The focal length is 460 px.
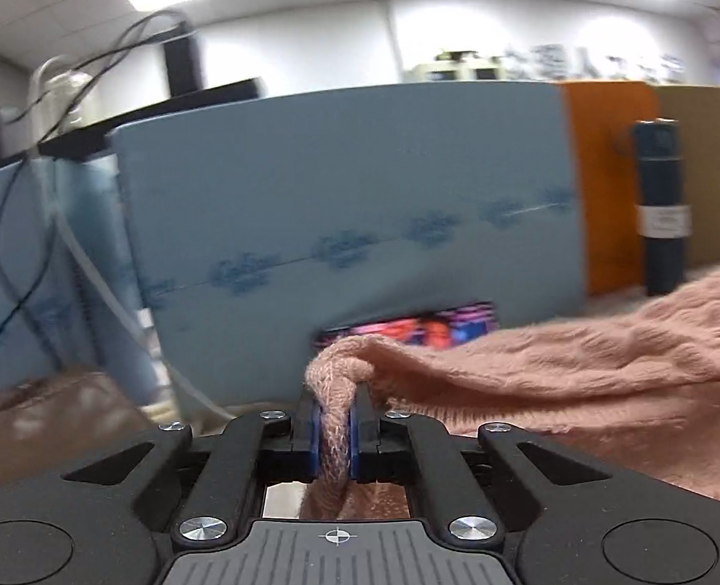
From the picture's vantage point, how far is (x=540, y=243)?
0.469 meters

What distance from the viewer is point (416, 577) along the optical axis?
0.052 m

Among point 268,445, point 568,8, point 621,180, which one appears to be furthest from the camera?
point 568,8

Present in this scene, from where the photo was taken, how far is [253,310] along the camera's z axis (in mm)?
369

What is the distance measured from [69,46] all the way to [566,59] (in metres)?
4.564

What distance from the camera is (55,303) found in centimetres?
32.7

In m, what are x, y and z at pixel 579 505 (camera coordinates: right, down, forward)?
(0.036, 0.035, 0.063)

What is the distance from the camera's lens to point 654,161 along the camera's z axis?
457 millimetres

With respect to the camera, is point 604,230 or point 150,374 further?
point 604,230

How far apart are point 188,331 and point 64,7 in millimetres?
3382

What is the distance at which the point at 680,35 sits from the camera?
149.32 inches

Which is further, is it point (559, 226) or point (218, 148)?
point (559, 226)

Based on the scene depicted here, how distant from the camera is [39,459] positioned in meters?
0.200

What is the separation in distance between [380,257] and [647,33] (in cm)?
542.3

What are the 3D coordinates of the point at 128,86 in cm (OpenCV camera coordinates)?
(-197.8, -176.6, 328.9)

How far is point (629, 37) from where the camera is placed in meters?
3.752

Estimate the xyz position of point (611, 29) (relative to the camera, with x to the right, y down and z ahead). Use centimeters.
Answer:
(268.0, -272.9, 371.8)

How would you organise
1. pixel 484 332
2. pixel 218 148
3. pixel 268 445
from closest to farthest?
1. pixel 268 445
2. pixel 218 148
3. pixel 484 332

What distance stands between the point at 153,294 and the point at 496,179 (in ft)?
1.102

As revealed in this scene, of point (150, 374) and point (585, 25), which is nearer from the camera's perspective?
point (150, 374)

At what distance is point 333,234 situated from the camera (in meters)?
0.384

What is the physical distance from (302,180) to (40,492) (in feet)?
1.094

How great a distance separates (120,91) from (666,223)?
4.060 metres
